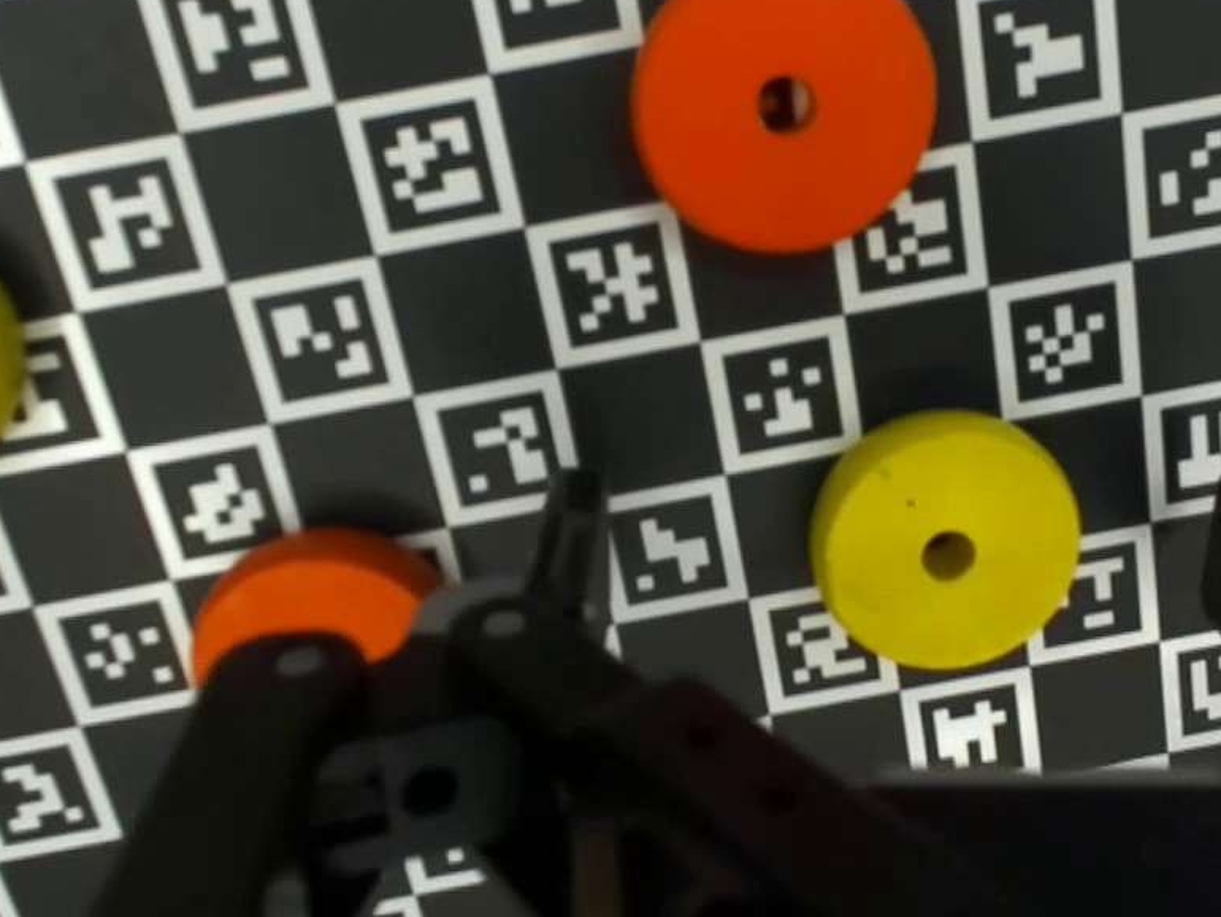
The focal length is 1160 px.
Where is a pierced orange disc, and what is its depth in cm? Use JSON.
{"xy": [785, 72], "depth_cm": 13.9}
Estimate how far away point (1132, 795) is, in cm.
9.4
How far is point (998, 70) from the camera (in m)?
0.15
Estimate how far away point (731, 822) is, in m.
0.08
